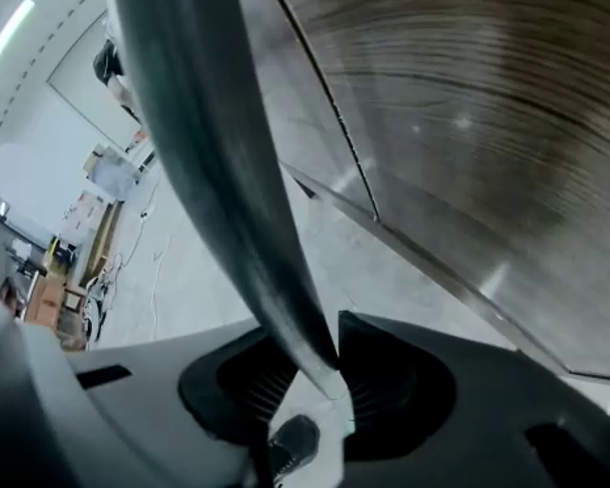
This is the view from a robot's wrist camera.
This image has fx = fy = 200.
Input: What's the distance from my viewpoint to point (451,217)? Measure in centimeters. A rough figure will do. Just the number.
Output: 15
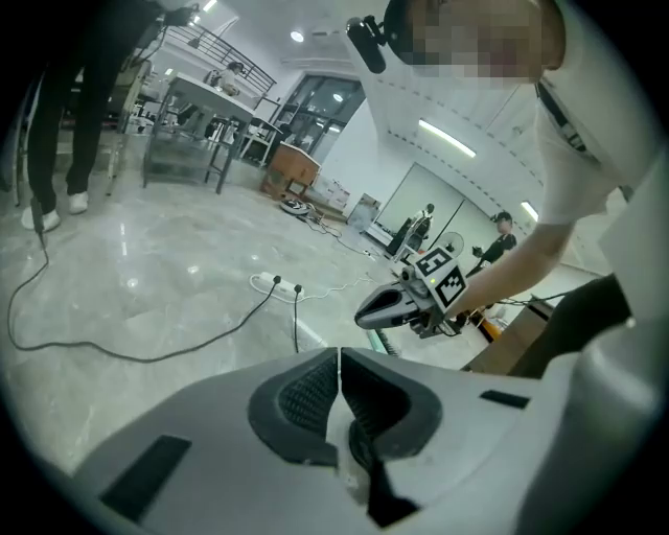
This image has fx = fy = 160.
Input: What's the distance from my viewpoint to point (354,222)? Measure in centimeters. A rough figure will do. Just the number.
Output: 410
